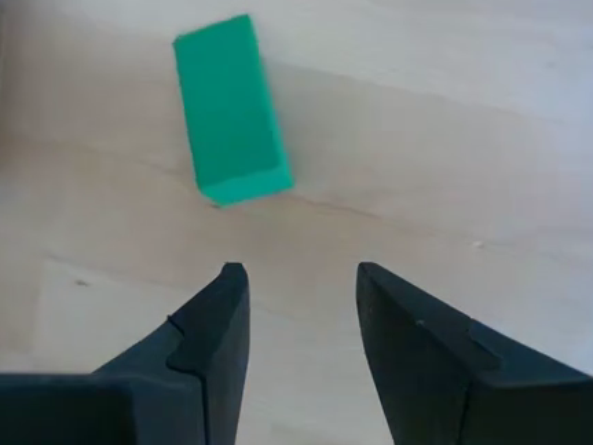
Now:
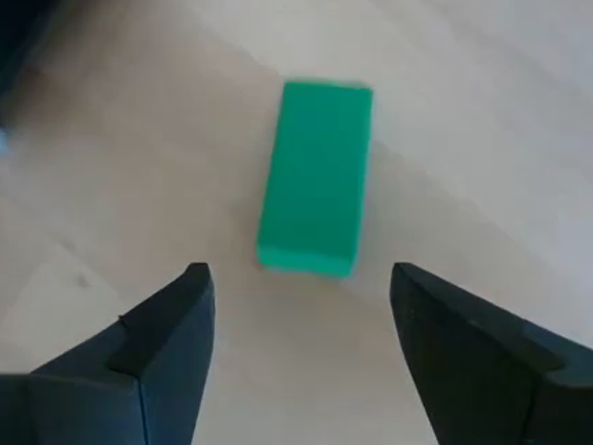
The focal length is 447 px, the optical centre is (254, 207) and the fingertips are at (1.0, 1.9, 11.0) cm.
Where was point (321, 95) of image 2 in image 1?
[206, 37]
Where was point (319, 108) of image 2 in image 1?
[205, 49]
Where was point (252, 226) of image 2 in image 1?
[189, 174]
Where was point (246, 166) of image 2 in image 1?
[168, 126]
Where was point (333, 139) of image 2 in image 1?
[225, 71]
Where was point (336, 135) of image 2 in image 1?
[226, 66]
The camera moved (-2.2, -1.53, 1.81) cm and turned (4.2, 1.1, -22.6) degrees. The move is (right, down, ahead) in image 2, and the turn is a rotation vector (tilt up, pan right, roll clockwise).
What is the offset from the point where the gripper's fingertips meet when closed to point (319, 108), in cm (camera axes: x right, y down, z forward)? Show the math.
Same point in image 1: (205, 49)
Lens distortion: small
Without the rotation = (205, 49) rotated by (-4.2, -1.1, 22.6) degrees = (255, 76)
Parallax in x = 255 - 319 = -64 px
Pixels from centre = 255 - 254 = 1 px
Depth = (focal length × move right - pixels from centre × move ahead) / parallax = (447 × (-2.2) - 1 × 1.81) / (-64) = (-983.4 - 1.81) / (-64) = -985.21 / (-64) = 15.4 cm
Right of the camera = (x - centre x) × depth / focal length = (319 - 254) × 15.4 / 447 = 2.2 cm
Down from the camera = (y - centre y) × depth / focal length = (108 - 207) × 15.4 / 447 = -3.4 cm
From the fingertips = (right, down, depth) - fingertips = (2.2, -3.4, 15.4) - (1.0, 1.9, 11.0) = (1.2, -5.3, 4.4) cm
Between the fingers? no
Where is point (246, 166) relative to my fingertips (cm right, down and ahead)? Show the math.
Same point in image 1: (168, 126)
Lens distortion: small
Without the rotation = (168, 126) rotated by (-4.2, -1.1, 22.6) degrees = (192, 130)
Parallax in x = 192 - 246 = -54 px
Pixels from centre = 192 - 254 = -62 px
Depth = (focal length × move right - pixels from centre × move ahead) / parallax = (447 × (-2.2) - (-62) × 1.81) / (-54) = (-983.4 - (-112.22)) / (-54) = -871.18 / (-54) = 16.1 cm
Right of the camera = (x - centre x) × depth / focal length = (246 - 254) × 16.1 / 447 = -0.3 cm
Down from the camera = (y - centre y) × depth / focal length = (166 - 207) × 16.1 / 447 = -1.5 cm
From the fingertips = (right, down, depth) - fingertips = (-0.3, -1.5, 16.1) - (1.0, 1.9, 11.0) = (-1.3, -3.4, 5.1) cm
Between the fingers? no
